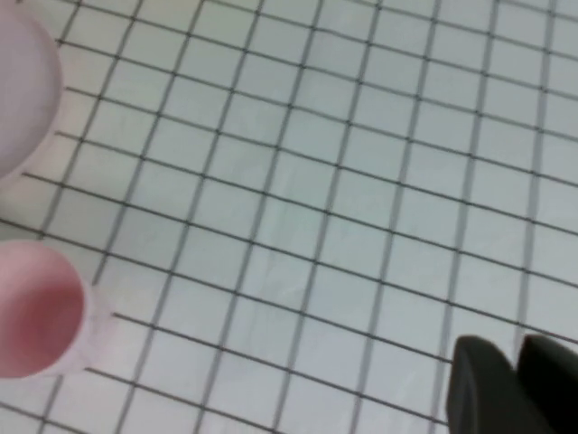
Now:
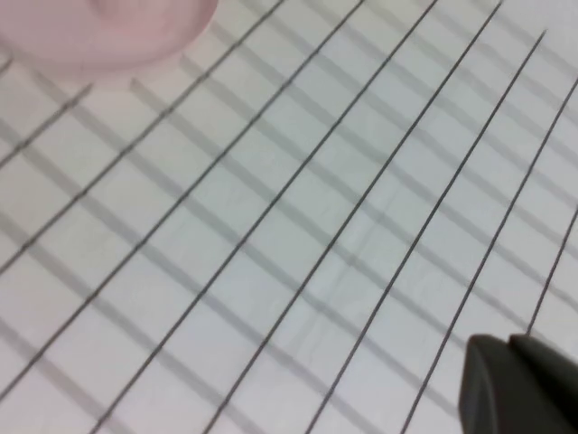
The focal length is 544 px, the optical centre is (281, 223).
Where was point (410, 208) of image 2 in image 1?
[313, 177]
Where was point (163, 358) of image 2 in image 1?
[141, 394]
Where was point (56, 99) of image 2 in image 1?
out of view
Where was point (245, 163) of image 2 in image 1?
[152, 198]
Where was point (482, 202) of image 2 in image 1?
[378, 143]
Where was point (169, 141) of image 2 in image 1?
[79, 205]
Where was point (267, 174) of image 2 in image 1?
[175, 200]
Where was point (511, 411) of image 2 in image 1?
on the gripper
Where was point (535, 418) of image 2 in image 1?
on the gripper
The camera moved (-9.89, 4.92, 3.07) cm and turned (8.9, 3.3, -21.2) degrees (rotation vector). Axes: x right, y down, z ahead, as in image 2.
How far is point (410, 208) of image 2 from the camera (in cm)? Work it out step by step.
Match in image 1: (313, 177)
Lens distortion: small
With the camera's turn undone = (313, 177) rotated by (-8.9, -3.3, 21.2) degrees = (281, 269)
Shift in x = 281 - 410 = -129 px
Pixels from centre = 281 - 281 = 0 px
Depth = (focal length * move right - pixels from centre * move ahead) / shift = (544 * (-9.89) - 0 * 3.07) / (-129) = (-5380.16 - 0) / (-129) = -5380.16 / (-129) = 41.7 cm
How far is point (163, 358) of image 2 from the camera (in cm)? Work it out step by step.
Match in image 1: (141, 394)
Lens distortion: small
With the camera's turn undone = (141, 394) rotated by (-8.9, -3.3, 21.2) degrees = (26, 420)
Shift in x = 26 - 163 = -137 px
Pixels from centre = 26 - 281 = -255 px
Depth = (focal length * move right - pixels from centre * move ahead) / shift = (544 * (-9.89) - (-255) * 3.07) / (-137) = (-5380.16 - (-782.85)) / (-137) = -4597.31 / (-137) = 33.6 cm
